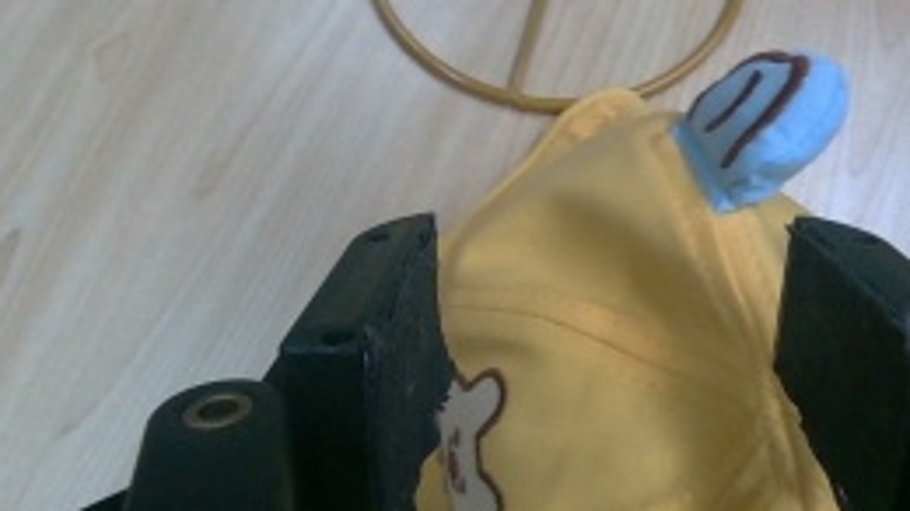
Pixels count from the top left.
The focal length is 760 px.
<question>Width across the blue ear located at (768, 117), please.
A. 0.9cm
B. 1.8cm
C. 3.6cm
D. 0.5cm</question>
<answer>C</answer>
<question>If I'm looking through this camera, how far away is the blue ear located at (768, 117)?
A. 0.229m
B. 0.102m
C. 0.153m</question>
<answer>C</answer>
